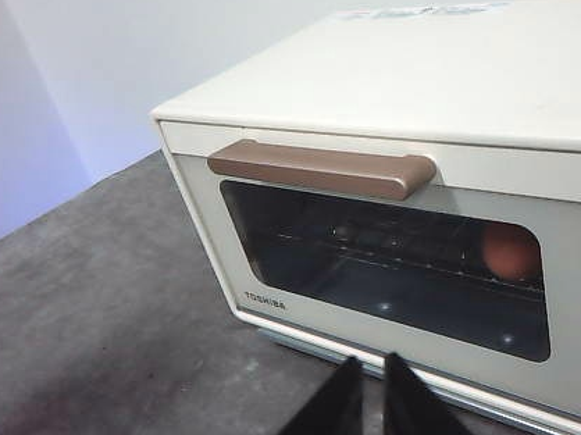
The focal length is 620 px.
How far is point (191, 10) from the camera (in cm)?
91.4
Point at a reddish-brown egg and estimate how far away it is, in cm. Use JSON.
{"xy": [512, 249], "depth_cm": 31.7}
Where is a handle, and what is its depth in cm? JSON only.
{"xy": [391, 177], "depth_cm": 28.5}
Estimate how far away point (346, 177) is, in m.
0.30
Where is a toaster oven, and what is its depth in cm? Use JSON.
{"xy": [539, 198], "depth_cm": 27.6}
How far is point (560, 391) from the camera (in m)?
0.34
